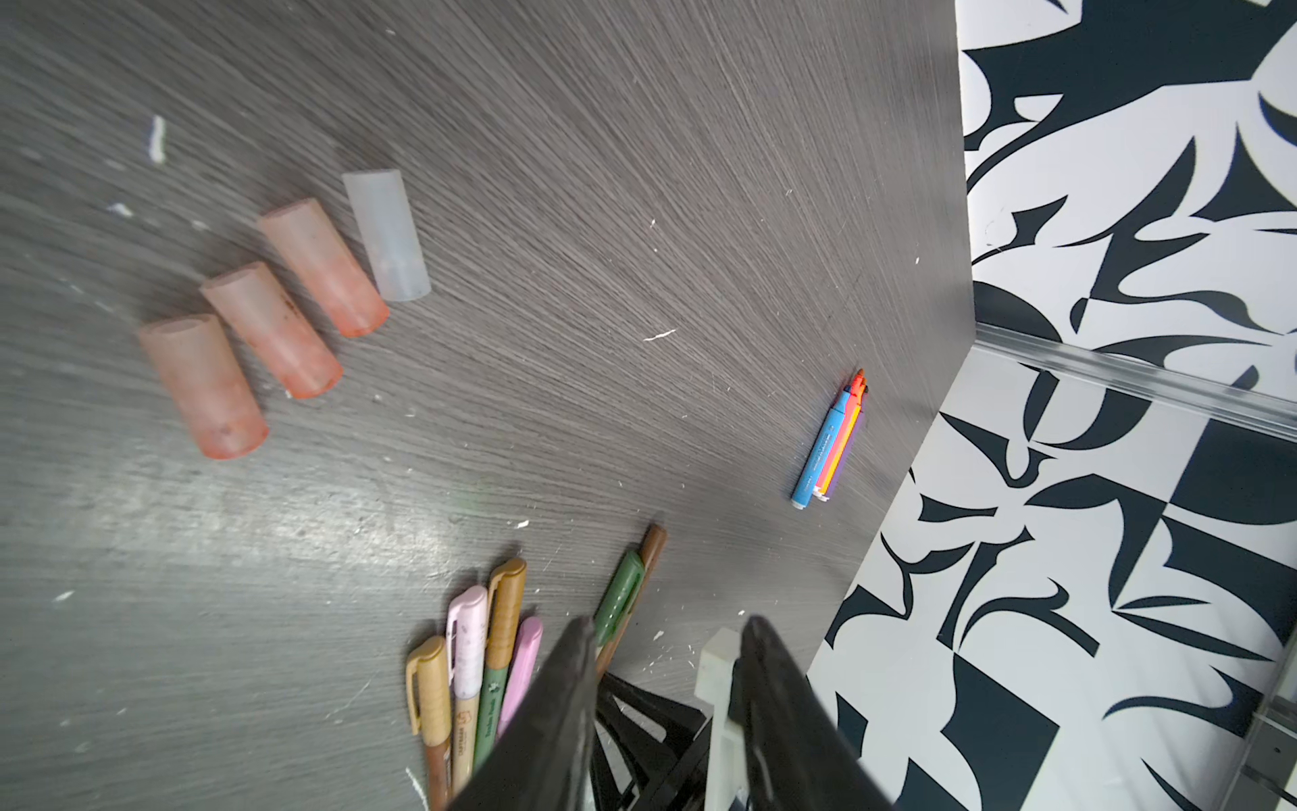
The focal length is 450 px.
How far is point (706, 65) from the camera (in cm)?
21.2
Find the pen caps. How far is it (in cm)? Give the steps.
Pixel: (319, 266)
Endpoints: (303, 283), (350, 251)
Apparent size = √((350 − 303)² + (283 − 251)²) = 57 px
Actual size ≈ 1.6 cm
Distance from the camera = focal length × actual size / apparent size = 450 × 1.6 / 57 = 12.6 cm
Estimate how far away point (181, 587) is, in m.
0.143
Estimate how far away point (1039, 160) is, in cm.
47.4
